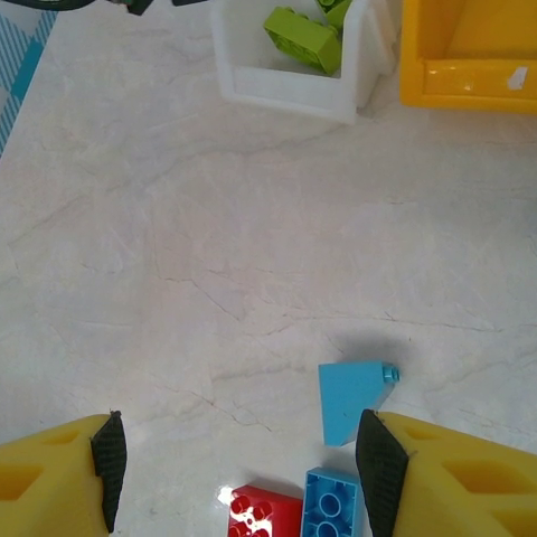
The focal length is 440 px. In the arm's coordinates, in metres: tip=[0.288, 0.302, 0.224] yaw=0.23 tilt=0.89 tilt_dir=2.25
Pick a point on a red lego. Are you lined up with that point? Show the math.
Red lego: pixel (262, 514)
Spot straight below the gripper: (401, 418)
Error right in the image: about -0.089 m
Error up in the image: about -0.057 m
Image right, in the arm's axes = (cos(yaw), sin(yaw)) = (cos(0.23), sin(0.23)) = (0.974, 0.228)
Image up, in the arm's axes = (-sin(yaw), cos(yaw)) = (-0.228, 0.974)
Move = error right * image right + error up * image up = -0.089 * (0.974, 0.228) + (-0.057) * (-0.228, 0.974) = (-0.074, -0.076) m
Target = tip + move = (0.288, 0.302) + (-0.074, -0.076) = (0.214, 0.226) m
Length of the move = sqrt((-0.074)^2 + (-0.076)^2) = 0.106 m
Lined up (within 0.02 m)? 0.106 >= 0.02, so no
